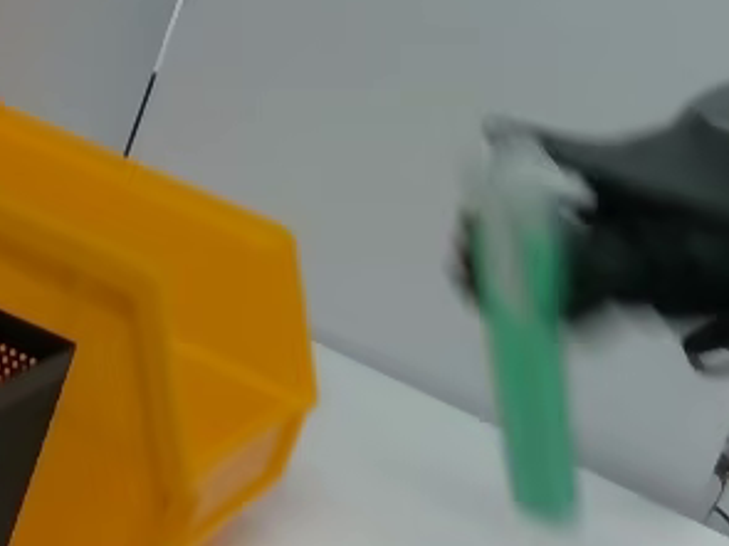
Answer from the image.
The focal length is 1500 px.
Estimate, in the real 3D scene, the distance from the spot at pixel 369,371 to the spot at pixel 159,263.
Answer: 30.7 centimeters.
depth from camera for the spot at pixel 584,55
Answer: 86.7 centimeters.
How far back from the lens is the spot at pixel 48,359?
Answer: 39.6 centimeters.
